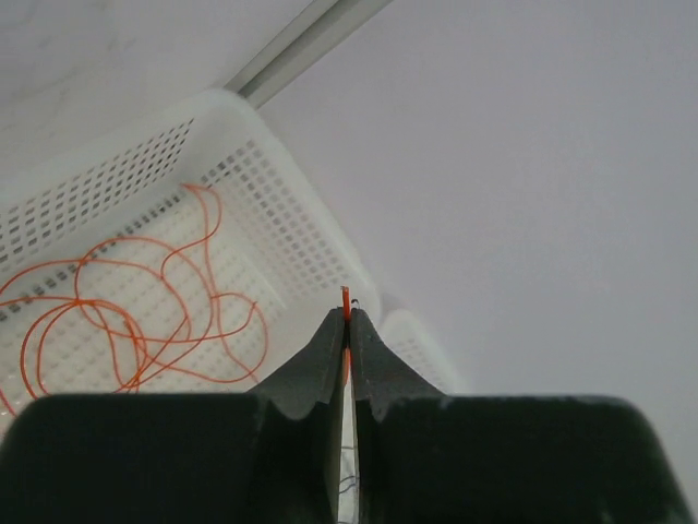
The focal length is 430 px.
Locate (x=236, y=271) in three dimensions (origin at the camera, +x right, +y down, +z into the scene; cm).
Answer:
(-12.1, 0.3, 44.7)

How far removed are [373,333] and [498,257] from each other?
294mm

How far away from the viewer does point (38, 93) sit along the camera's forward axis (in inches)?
6.85

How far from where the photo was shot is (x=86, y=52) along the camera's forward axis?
169 millimetres

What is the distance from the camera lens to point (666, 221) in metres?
0.30

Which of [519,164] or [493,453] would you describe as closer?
[493,453]

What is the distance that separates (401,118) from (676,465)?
1.452ft

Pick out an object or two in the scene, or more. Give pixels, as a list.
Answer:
- red-orange cable [346,300]

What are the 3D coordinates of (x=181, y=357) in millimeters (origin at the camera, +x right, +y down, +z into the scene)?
(-154, 80, 385)

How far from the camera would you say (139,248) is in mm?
382

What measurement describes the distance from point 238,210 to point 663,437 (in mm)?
480

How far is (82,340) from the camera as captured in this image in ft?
1.10

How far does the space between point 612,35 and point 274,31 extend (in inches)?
8.63

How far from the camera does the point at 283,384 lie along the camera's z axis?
82 millimetres

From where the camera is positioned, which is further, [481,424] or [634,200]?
[634,200]

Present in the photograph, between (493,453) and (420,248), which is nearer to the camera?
(493,453)

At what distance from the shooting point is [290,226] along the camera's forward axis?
0.43 metres

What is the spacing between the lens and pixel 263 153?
393 millimetres
